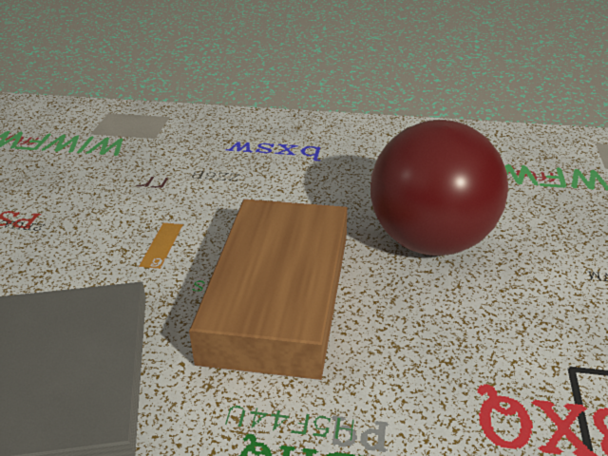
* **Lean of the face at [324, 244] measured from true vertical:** 90 deg
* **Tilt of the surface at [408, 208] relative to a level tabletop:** 77 deg
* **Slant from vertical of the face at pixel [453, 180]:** 40 deg
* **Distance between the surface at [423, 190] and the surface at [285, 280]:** 7.4 cm
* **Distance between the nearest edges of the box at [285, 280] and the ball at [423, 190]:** 1.3 cm
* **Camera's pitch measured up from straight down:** 54 deg
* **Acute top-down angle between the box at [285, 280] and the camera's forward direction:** 10 deg
